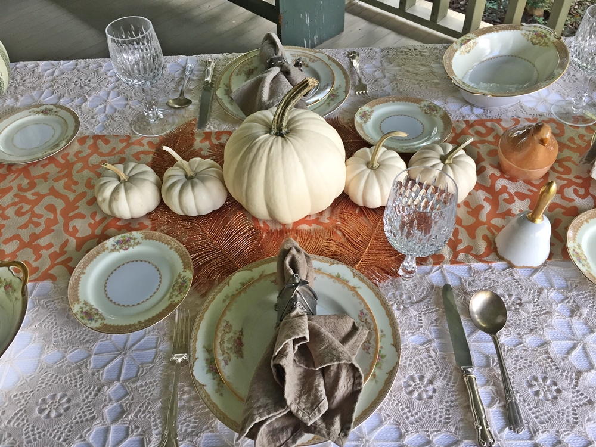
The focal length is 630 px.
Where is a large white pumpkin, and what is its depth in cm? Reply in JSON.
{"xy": [285, 161], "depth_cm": 85.8}
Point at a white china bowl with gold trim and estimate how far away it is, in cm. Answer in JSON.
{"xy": [505, 64], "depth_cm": 112.6}
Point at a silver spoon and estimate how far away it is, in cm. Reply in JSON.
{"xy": [490, 325], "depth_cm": 79.9}
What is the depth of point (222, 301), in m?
0.81
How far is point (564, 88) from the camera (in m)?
1.11
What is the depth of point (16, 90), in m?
1.17
